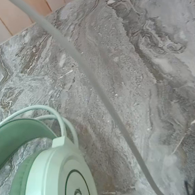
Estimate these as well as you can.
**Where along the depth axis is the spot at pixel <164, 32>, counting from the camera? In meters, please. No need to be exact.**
0.39 m or so.

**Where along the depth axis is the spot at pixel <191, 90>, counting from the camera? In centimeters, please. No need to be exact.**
Depth: 31 cm.

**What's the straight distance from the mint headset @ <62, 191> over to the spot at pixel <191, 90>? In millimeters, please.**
It's about 204 mm.

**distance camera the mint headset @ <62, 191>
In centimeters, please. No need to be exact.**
21 cm, roughly.

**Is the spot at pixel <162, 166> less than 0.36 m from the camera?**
Yes.

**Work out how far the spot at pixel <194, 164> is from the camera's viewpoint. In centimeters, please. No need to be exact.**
Roughly 27 cm from the viewpoint.

